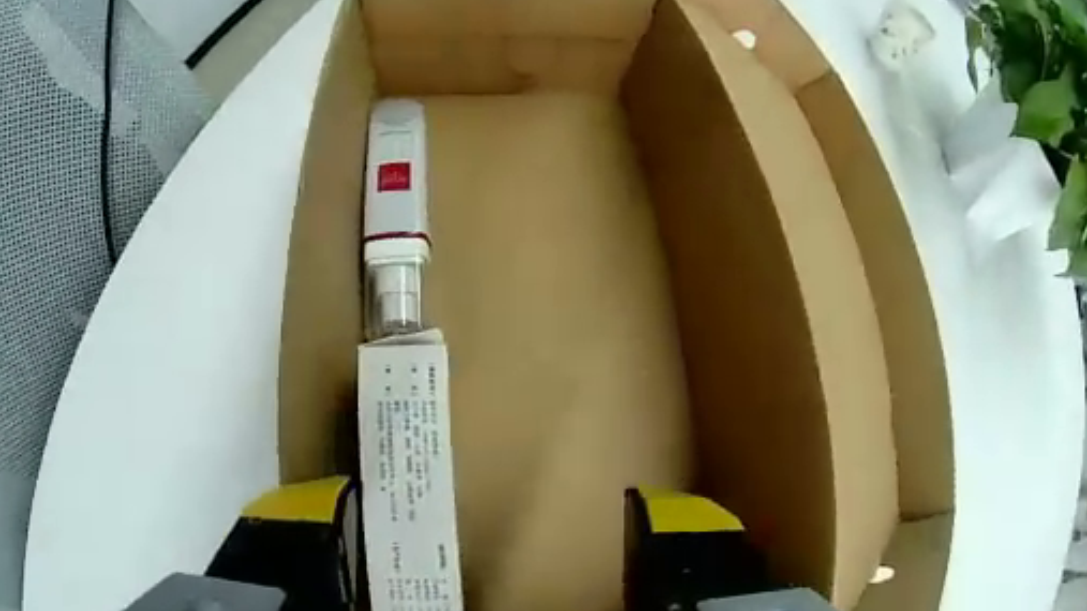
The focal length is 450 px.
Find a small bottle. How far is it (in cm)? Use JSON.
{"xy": [397, 181], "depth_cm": 19.5}
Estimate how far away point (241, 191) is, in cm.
22.5
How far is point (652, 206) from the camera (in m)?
0.227
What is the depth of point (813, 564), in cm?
9.5
